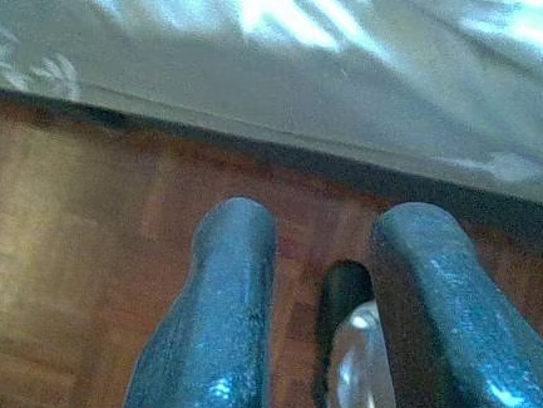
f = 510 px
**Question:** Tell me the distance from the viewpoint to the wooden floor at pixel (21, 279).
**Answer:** approximately 0.672 meters

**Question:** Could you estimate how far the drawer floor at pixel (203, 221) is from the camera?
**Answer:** not found

